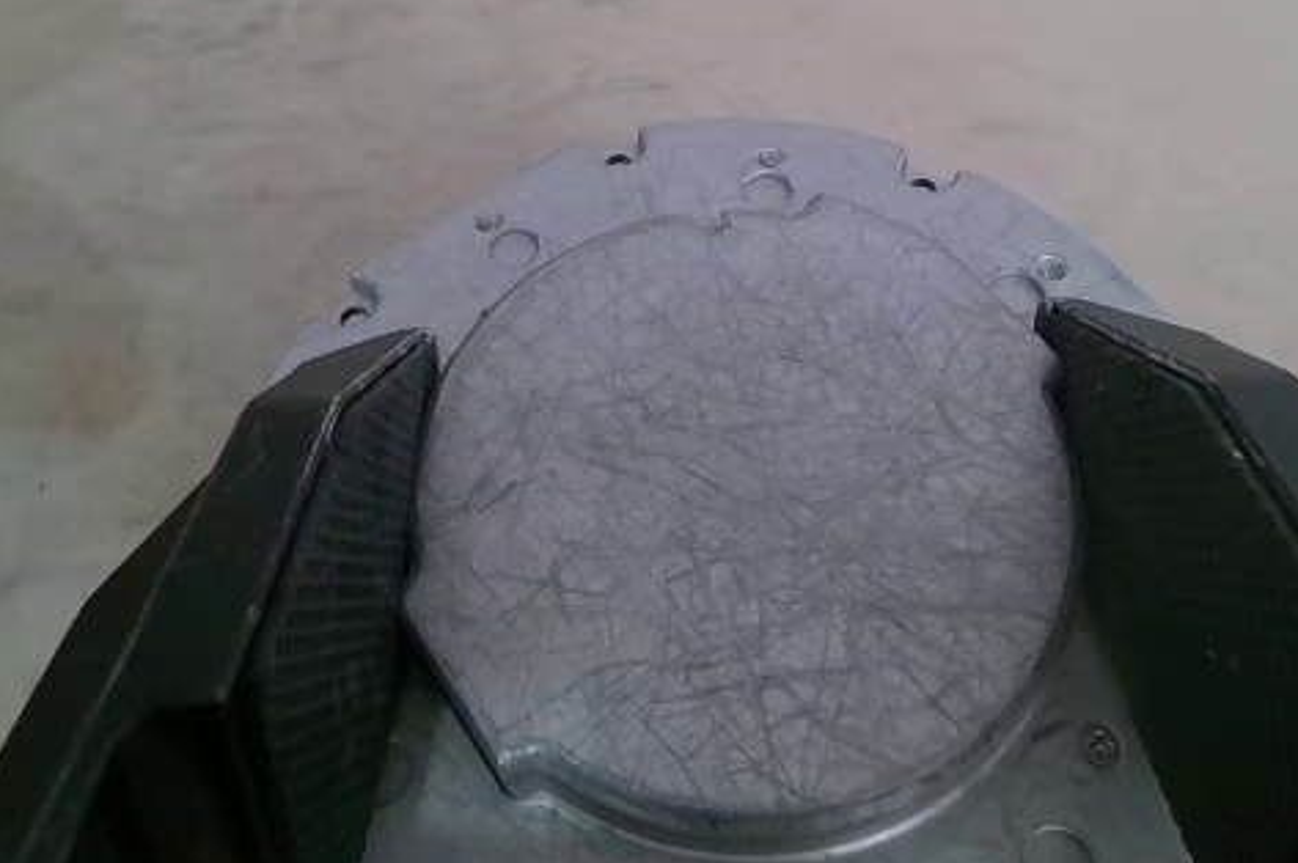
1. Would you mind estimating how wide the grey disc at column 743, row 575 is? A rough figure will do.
Approximately 2 in.
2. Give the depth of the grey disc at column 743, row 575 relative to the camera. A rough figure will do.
Approximately 3 in.
